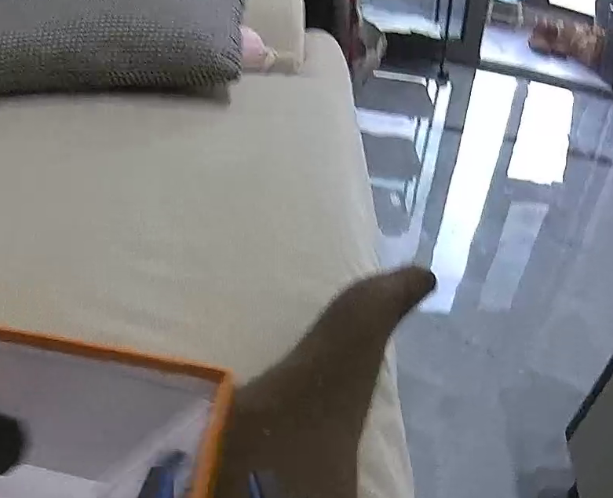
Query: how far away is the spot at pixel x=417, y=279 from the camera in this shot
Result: 38.6 centimetres
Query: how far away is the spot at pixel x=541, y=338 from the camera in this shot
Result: 98.6 centimetres
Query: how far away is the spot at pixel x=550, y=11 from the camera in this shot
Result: 290.8 centimetres
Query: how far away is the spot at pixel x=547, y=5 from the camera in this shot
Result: 290.6 centimetres
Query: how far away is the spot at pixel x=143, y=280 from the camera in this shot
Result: 39.4 centimetres
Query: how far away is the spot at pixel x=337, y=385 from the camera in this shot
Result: 32.9 centimetres
